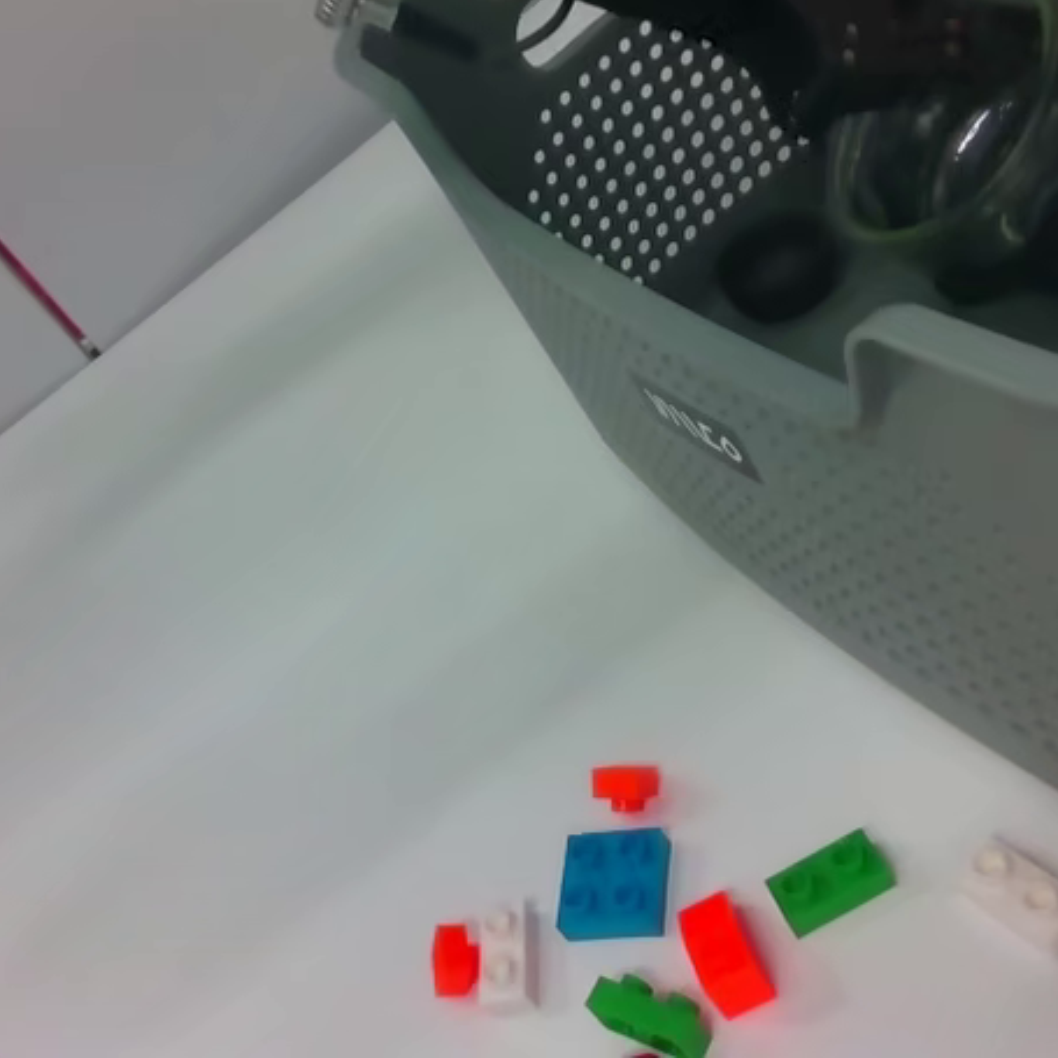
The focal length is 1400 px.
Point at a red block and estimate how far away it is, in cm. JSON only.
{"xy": [731, 975], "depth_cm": 38.1}
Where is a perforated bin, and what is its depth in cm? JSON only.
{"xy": [942, 487], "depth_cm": 29.0}
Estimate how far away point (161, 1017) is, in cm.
49.0
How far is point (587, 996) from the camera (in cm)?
41.3
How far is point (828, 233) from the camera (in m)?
0.559
